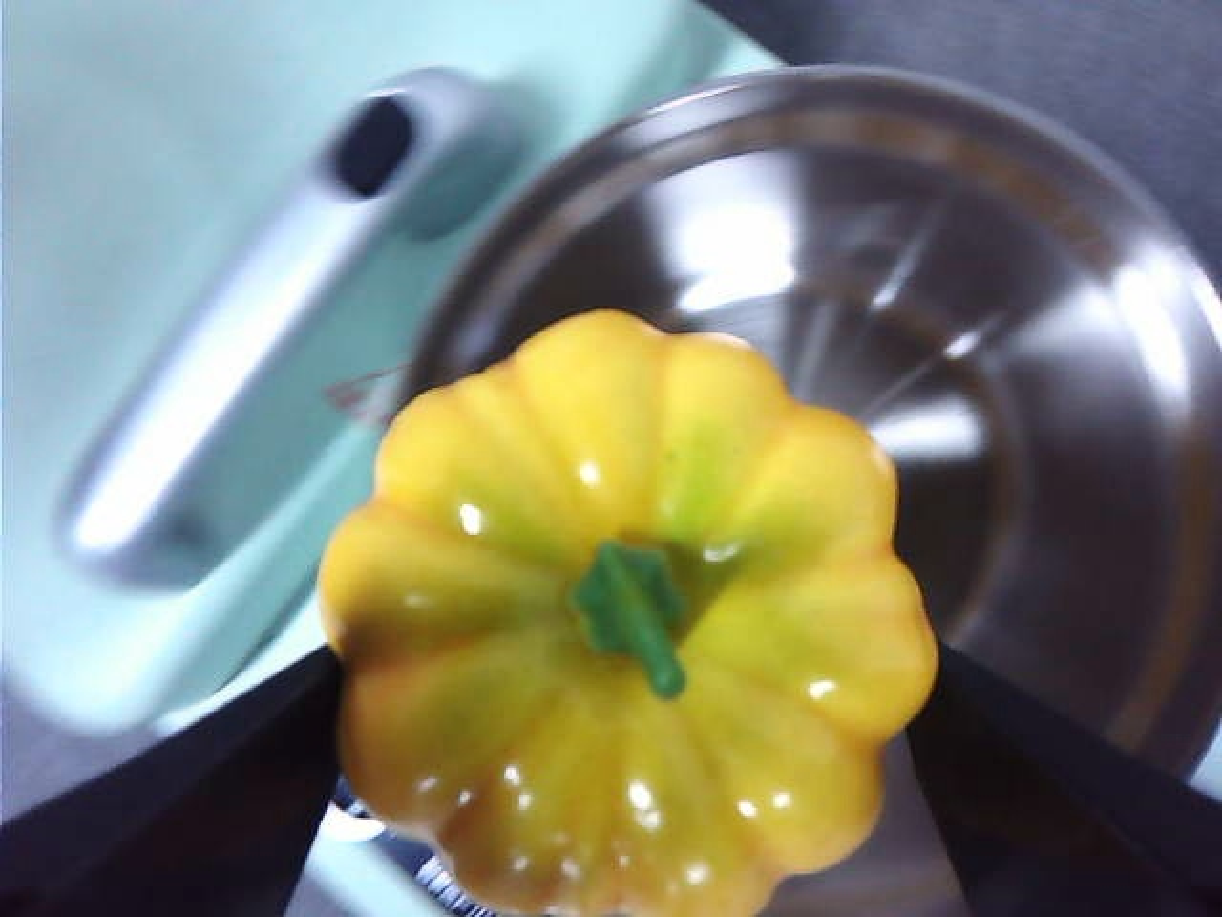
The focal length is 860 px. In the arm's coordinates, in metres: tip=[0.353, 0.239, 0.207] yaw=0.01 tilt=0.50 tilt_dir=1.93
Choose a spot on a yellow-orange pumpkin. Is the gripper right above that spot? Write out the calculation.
Yellow-orange pumpkin: pixel (631, 610)
Going straight down, the gripper lands at: (633, 662)
Gap right in the image ~ 0.006 m
Gap up in the image ~ 0.011 m
Image right, in the arm's axes = (cos(yaw), sin(yaw)) = (cos(0.01), sin(0.01)) = (1.000, 0.010)
Image up, in the arm's axes = (-sin(yaw), cos(yaw)) = (-0.010, 1.000)
Move = gap right * image right + gap up * image up = 0.006 * (1.000, 0.010) + 0.011 * (-0.010, 1.000) = (0.006, 0.011) m
New position = tip + move = (0.353, 0.239) + (0.006, 0.011) = (0.359, 0.250) m
Length of the move = sqrt(0.006**2 + 0.011**2) = 0.013 m
Lined up (within 0.02 m)? 0.013 < 0.02, so yes
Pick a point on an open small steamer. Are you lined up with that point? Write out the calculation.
Open small steamer: pixel (1032, 383)
Going straight down, the gripper lands at: (633, 662)
Gap right in the image ~ 0.073 m
Gap up in the image ~ 0.051 m
Image right, in the arm's axes = (cos(yaw), sin(yaw)) = (cos(0.01), sin(0.01)) = (1.000, 0.010)
Image up, in the arm's axes = (-sin(yaw), cos(yaw)) = (-0.010, 1.000)
Move = gap right * image right + gap up * image up = 0.073 * (1.000, 0.010) + 0.051 * (-0.010, 1.000) = (0.072, 0.052) m
New position = tip + move = (0.353, 0.239) + (0.072, 0.052) = (0.425, 0.291) m
Length of the move = sqrt(0.072**2 + 0.052**2) = 0.089 m
Lined up (within 0.02 m)? 0.089 >= 0.02, so no
